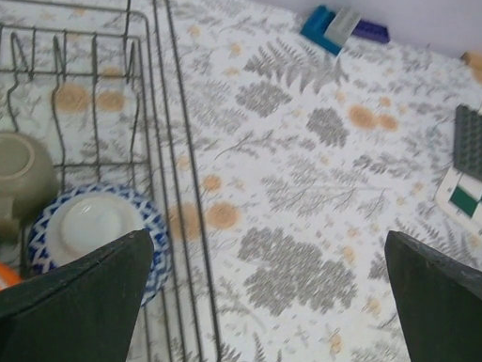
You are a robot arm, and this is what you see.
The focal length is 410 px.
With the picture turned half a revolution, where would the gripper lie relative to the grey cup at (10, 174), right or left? Left.
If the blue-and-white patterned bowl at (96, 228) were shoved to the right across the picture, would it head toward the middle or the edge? The middle.
